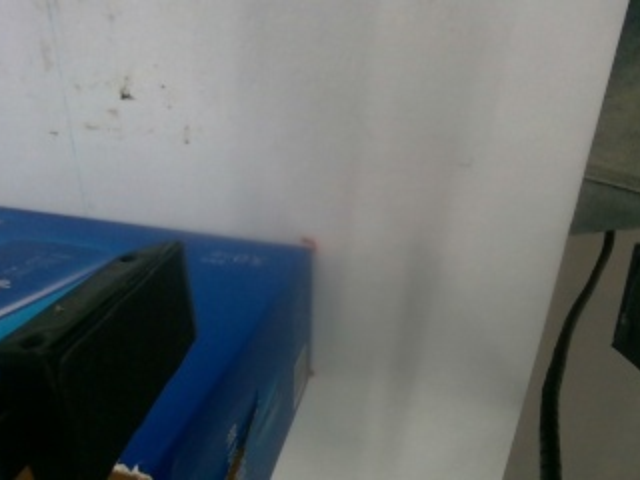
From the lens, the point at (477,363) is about 10.4 inches away.
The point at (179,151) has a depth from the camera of 10.4 inches.
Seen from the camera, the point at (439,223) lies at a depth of 9.4 inches.
